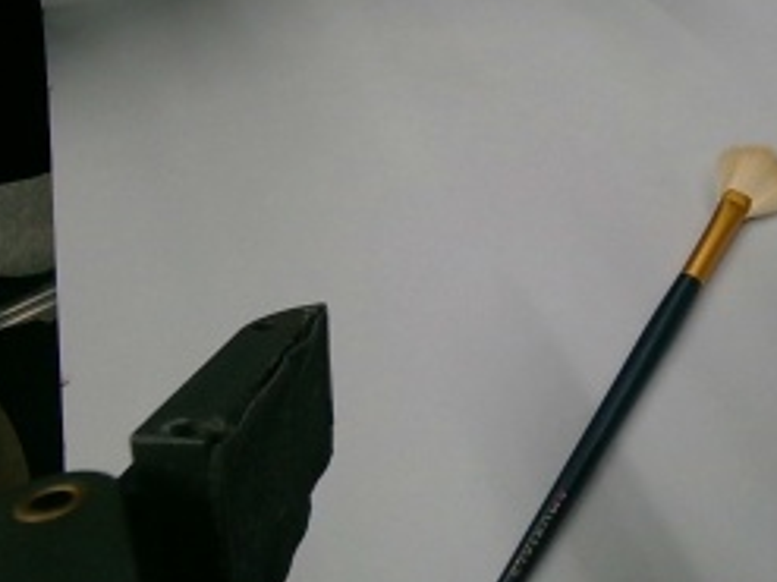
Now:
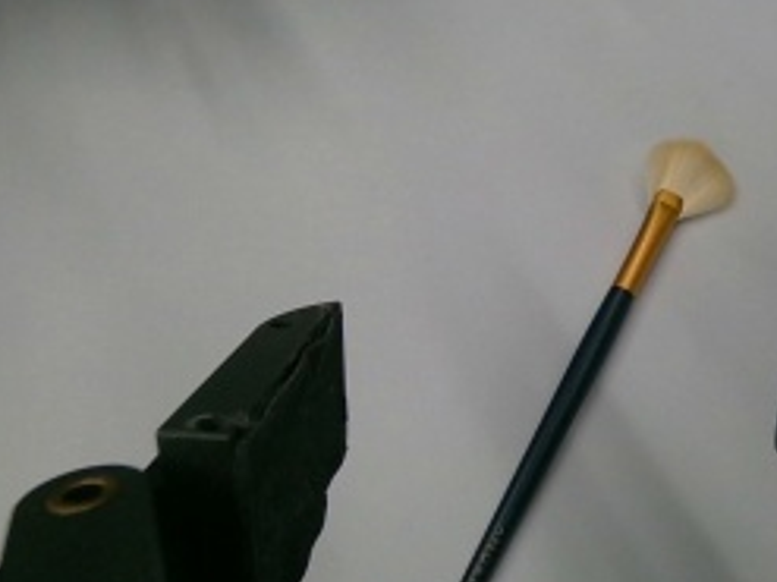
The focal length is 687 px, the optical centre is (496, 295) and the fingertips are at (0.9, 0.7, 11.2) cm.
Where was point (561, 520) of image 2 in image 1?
[605, 515]
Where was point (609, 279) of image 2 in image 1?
[677, 270]
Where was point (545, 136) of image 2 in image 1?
[618, 144]
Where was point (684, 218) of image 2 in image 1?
[751, 217]
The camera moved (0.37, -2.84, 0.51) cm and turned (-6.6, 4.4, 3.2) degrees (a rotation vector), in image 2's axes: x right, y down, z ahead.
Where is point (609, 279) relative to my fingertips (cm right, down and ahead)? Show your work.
Same point in image 1: (677, 270)
Lens distortion: small
Corrected for the turn = (677, 270) rotated by (6.6, -4.4, -3.2) degrees = (619, 183)
Shift in y = 183 - 279 = -96 px
Pixels from centre = 183 - 295 = -112 px
Depth = (focal length × move down - pixels from centre × move ahead) / shift = (687 × (-2.84) - (-112) × 0.51) / (-96) = (-1951.08 - (-57.12)) / (-96) = -1893.96 / (-96) = 19.7 cm
Right of the camera = (x - centre x) × depth / focal length = (609 - 496) × 19.7 / 687 = 3.2 cm
Down from the camera = (y - centre y) × depth / focal length = (279 - 295) × 19.7 / 687 = -0.5 cm
Offset = (right, down, depth) - fingertips = (3.2, -0.5, 19.7) - (0.9, 0.7, 11.2) = (2.3, -1.2, 8.5) cm
Between the fingers? no
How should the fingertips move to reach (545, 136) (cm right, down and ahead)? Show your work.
Same point in image 1: (618, 144)
Lens distortion: small
Corrected for the turn = (618, 144) rotated by (6.6, -4.4, -3.2) degrees = (556, 55)
Shift in y = 55 - 136 = -81 px
Pixels from centre = 55 - 295 = -240 px
Depth = (focal length × move down - pixels from centre × move ahead) / shift = (687 × (-2.84) - (-240) × 0.51) / (-81) = (-1951.08 - (-122.4)) / (-81) = -1828.68 / (-81) = 22.6 cm
Right of the camera = (x - centre x) × depth / focal length = (545 - 496) × 22.6 / 687 = 1.6 cm
Down from the camera = (y - centre y) × depth / focal length = (136 - 295) × 22.6 / 687 = -5.2 cm
Offset = (right, down, depth) - fingertips = (1.6, -5.2, 22.6) - (0.9, 0.7, 11.2) = (0.7, -5.9, 11.4) cm
Between the fingers? no
